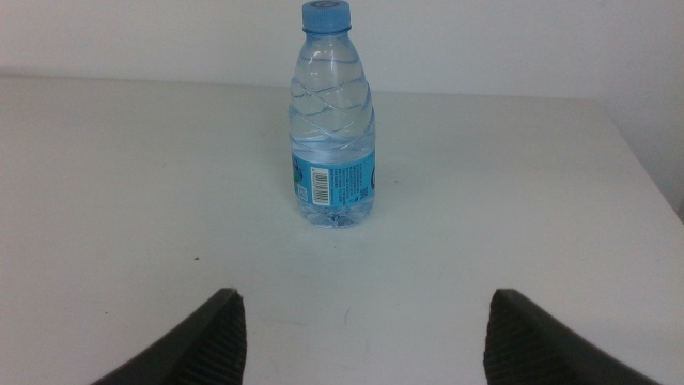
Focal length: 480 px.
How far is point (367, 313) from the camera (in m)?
0.322
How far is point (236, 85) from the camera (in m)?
0.665
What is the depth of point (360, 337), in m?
0.306
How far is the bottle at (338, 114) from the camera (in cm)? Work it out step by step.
Actual span ≈ 6.0 cm
Opposite edges: (290, 114), (373, 114)
Span in pixels = 373 - 290 = 83 px
Depth = focal length × actual span / span in pixels = 480 × 6.0 / 83 = 34.7 cm
